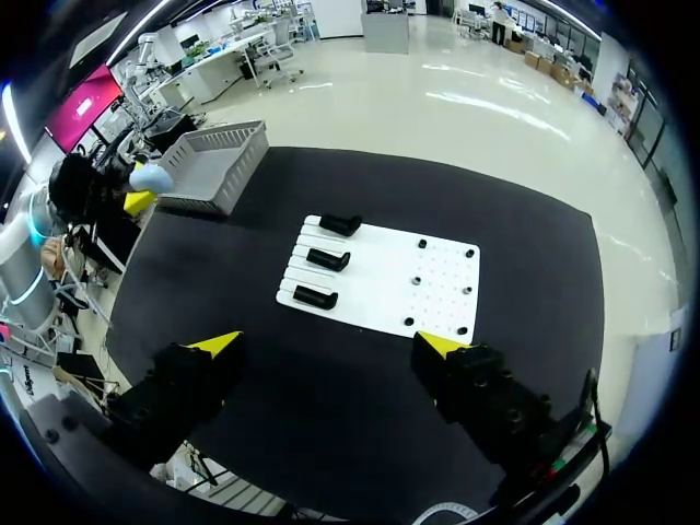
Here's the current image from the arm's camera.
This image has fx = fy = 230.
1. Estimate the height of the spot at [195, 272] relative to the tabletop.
0.0 cm
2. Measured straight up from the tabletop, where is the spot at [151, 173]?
22.9 cm
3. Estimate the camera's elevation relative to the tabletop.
32.4 cm
